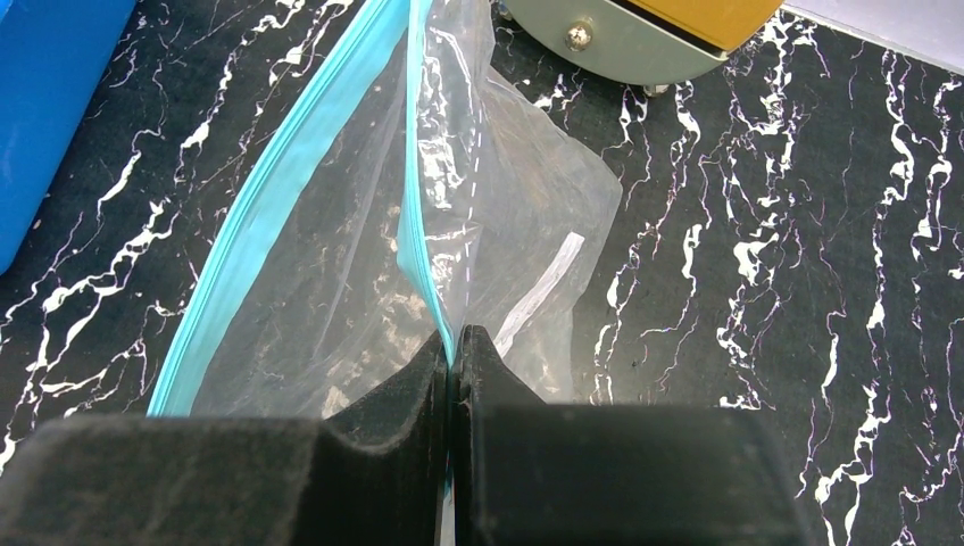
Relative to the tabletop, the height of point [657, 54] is 2.8 in.
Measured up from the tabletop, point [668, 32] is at 3.6 in.
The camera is 15.1 in above the tabletop.
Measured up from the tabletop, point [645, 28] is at 3.5 in.
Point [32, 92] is 2.5 in above the tabletop.
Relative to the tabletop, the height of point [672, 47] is 3.3 in.
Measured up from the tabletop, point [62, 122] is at 1.0 in.
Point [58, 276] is 0.0 in above the tabletop.
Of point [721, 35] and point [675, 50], point [675, 50] is lower.
